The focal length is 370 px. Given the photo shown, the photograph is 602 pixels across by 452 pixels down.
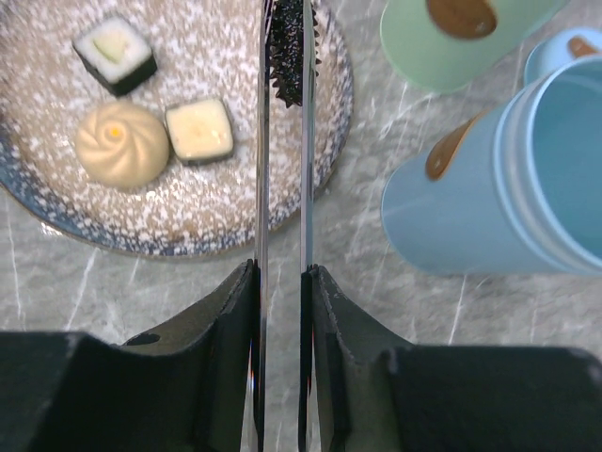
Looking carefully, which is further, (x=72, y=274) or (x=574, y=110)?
(x=72, y=274)

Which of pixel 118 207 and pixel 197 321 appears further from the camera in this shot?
pixel 118 207

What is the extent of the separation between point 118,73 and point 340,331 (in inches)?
9.76

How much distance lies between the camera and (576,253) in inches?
6.29

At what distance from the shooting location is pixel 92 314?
25.7cm

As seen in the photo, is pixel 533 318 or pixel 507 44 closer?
pixel 507 44

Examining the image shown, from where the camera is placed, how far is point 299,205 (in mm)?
272

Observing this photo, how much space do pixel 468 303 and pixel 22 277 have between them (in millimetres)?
344

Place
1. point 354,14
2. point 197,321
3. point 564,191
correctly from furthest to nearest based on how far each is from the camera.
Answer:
point 354,14 > point 564,191 > point 197,321

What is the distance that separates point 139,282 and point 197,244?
5.2 centimetres

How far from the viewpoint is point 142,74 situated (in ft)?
0.865

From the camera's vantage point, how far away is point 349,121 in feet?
0.936

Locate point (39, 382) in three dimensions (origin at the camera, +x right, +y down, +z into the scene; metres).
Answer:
(-0.023, 0.013, 0.032)

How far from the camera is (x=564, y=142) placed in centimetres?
23.2

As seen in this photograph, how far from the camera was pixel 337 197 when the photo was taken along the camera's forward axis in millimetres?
303

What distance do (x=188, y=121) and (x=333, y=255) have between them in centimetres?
14.7

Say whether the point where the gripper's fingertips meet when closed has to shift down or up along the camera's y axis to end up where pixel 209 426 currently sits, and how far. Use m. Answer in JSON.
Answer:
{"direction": "down", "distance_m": 0.021}

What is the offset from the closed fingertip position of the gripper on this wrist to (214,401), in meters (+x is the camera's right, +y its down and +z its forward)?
(-0.011, 0.017, -0.075)

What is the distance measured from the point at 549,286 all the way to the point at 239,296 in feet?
1.107

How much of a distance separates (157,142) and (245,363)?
181mm

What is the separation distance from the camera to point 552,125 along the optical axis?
22.6 centimetres

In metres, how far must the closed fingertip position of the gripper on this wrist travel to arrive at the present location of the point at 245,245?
0.115

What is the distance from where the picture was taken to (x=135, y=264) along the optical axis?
0.873ft

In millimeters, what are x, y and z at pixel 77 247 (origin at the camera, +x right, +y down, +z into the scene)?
(-158, 13, 259)

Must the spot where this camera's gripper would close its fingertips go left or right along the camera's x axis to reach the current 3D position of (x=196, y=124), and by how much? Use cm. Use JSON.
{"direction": "left", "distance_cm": 6.6}

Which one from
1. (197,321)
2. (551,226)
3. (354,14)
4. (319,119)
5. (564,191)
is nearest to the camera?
(197,321)

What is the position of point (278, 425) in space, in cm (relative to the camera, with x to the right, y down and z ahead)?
(-1.6, 14.7, 27.3)
